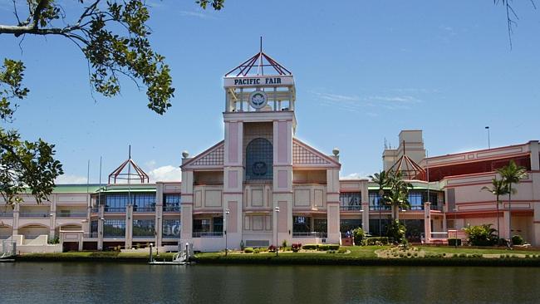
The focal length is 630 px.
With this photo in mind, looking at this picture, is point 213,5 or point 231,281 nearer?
point 213,5

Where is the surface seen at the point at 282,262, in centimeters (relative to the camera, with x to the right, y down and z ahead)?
(138, 1182, 6812)

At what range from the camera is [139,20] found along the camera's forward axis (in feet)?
39.4

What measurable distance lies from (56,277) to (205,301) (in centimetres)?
2303

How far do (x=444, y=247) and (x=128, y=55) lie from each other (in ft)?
221

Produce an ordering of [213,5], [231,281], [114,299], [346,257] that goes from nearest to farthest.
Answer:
[213,5], [114,299], [231,281], [346,257]

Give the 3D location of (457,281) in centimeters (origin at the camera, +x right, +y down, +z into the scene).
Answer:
(1418, 978, 4800)

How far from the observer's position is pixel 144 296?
39781mm

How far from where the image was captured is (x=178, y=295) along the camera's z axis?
40.4 m

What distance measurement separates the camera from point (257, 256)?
232 ft

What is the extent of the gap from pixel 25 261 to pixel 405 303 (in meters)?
58.2

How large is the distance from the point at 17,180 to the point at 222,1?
18.4 feet

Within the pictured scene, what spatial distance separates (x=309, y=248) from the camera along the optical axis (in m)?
76.6

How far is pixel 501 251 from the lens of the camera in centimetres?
6938

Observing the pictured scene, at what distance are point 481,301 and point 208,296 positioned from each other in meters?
16.3

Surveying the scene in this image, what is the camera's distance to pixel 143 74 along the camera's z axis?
12.1 metres

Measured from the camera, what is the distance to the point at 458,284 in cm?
4562

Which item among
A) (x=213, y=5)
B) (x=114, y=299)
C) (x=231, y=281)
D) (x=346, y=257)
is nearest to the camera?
(x=213, y=5)

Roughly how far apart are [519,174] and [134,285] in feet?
166

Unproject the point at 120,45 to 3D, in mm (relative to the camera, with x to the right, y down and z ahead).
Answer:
(-2779, -1990, 11820)

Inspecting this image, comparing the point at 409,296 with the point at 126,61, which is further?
the point at 409,296

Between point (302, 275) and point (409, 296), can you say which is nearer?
point (409, 296)

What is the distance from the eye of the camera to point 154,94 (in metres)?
12.2
